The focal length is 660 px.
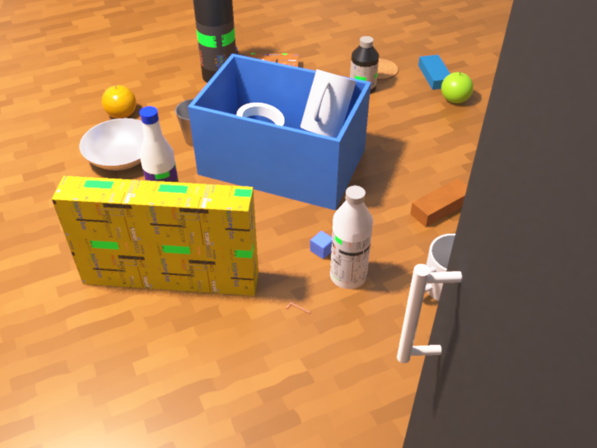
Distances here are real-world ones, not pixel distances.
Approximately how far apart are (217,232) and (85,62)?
2.832 feet

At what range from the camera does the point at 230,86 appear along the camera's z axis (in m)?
1.387

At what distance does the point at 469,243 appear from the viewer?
1.522 feet

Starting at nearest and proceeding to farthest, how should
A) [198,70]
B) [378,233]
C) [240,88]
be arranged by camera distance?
[378,233]
[240,88]
[198,70]

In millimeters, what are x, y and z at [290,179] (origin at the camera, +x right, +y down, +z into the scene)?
(-16, -85, 1274)

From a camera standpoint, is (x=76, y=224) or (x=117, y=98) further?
(x=117, y=98)

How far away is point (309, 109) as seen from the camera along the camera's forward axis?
1267 millimetres

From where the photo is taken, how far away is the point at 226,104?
1387 millimetres

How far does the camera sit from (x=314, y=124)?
1.260 metres

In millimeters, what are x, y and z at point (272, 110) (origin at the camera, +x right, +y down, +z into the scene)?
(-53, -235, 1369)

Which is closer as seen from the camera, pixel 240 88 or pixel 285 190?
pixel 285 190

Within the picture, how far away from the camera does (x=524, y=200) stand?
360mm

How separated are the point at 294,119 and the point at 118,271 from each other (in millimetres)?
521

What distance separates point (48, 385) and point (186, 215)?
1.110 ft

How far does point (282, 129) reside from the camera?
3.916ft

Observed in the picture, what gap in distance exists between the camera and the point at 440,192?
4.191 ft

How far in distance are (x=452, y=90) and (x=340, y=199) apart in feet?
1.360
